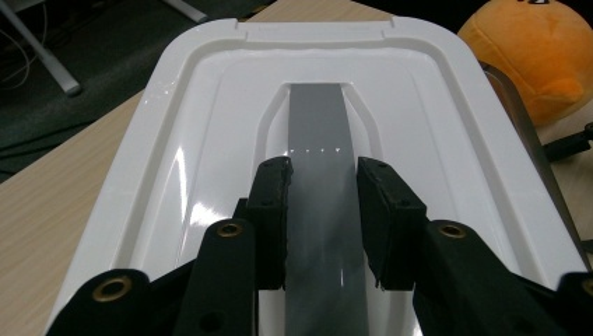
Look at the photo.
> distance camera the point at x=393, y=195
81 mm.
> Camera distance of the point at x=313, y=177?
119 mm.
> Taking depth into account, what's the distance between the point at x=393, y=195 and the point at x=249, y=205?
38 mm.
